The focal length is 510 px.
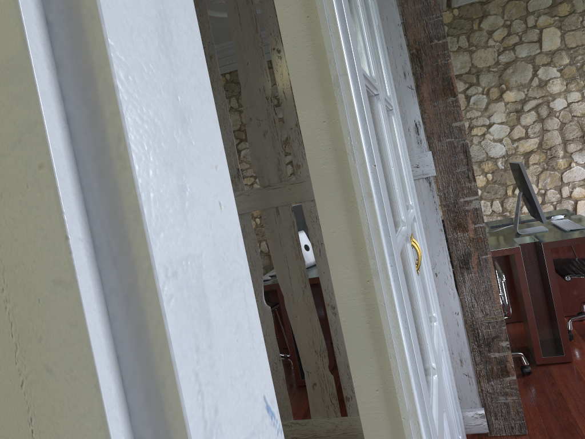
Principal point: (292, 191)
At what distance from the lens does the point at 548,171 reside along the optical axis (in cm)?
488

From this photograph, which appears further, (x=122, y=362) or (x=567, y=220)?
(x=567, y=220)

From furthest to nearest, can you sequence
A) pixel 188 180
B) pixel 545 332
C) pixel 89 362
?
pixel 545 332, pixel 188 180, pixel 89 362

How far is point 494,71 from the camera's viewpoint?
16.3 ft

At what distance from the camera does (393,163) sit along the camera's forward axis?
1520 millimetres

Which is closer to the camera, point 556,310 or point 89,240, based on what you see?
point 89,240

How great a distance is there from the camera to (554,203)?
4894 millimetres

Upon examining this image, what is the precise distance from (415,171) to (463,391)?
109cm

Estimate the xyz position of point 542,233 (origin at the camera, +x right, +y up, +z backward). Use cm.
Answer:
(163, -28, -330)

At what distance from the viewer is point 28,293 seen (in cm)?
20

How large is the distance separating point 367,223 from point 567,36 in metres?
4.77

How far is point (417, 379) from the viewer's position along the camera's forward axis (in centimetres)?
99

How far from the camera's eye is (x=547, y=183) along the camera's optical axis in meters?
4.90

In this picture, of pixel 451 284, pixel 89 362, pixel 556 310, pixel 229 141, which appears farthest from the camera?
pixel 556 310

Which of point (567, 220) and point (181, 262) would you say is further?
point (567, 220)

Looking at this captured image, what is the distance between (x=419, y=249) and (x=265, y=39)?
4.31m

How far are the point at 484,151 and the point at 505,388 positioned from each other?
3.10 metres

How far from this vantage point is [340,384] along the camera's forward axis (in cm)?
339

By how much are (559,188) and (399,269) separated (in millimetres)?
4531

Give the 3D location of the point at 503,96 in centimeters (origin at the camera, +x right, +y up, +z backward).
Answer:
(206, 92, -495)

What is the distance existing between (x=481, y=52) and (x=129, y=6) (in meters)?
5.29

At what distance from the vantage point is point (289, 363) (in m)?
3.99

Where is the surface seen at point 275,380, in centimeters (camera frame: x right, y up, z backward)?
(-9, -101, -271)
